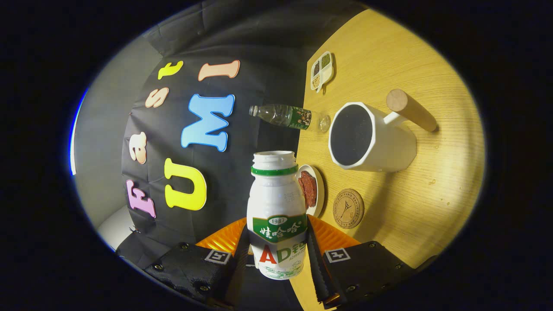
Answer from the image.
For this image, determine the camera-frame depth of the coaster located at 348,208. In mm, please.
Close to 210 mm.
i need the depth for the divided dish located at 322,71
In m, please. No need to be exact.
It's roughly 0.37 m from the lens.
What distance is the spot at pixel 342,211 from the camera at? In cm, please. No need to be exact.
It's 22 cm away.
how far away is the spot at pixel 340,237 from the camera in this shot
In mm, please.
90 mm, roughly.
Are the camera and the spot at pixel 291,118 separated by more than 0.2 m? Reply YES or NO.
YES
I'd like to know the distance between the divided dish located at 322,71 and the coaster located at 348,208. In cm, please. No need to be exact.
About 48 cm apart.
